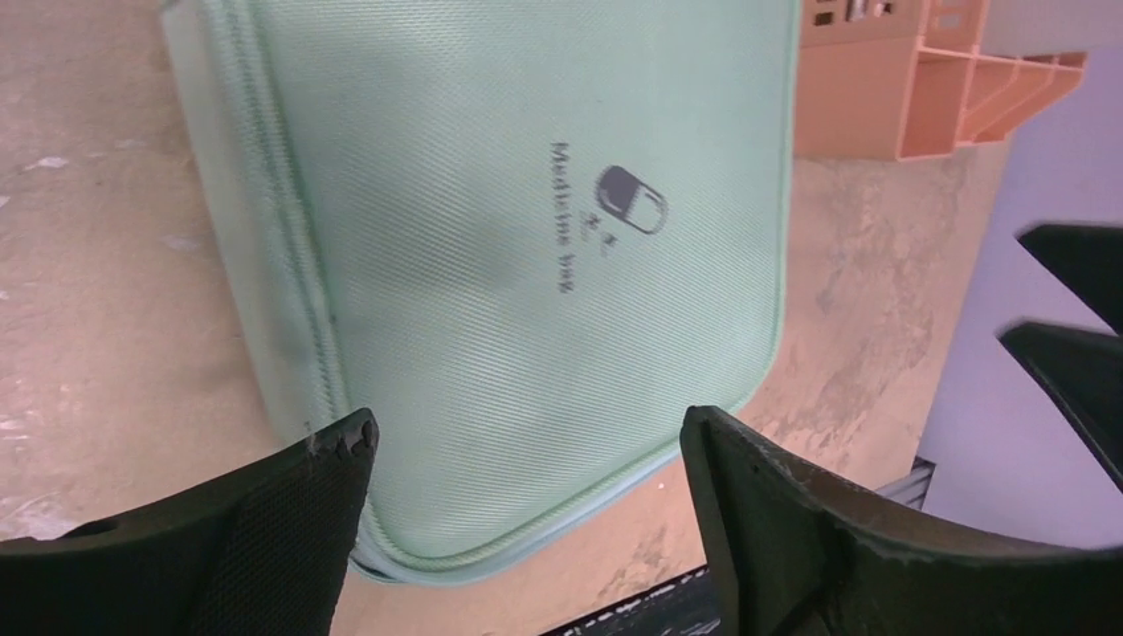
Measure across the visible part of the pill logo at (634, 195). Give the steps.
Physical span ≈ 1.7 cm
Endpoints: (619, 219), (644, 181)
Apparent span = √((644 − 619)² + (219 − 181)²) = 45 px
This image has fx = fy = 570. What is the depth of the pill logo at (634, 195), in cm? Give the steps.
Distance = focal length × physical span ÷ apparent span = 570 × 1.7 ÷ 45 = 21.5 cm
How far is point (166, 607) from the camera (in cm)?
6.6
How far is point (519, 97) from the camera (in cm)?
17.5
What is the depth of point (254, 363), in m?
0.237
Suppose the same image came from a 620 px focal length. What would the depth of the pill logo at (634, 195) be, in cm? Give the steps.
Distance = focal length × physical span ÷ apparent span = 620 × 1.7 ÷ 45 = 23.4 cm
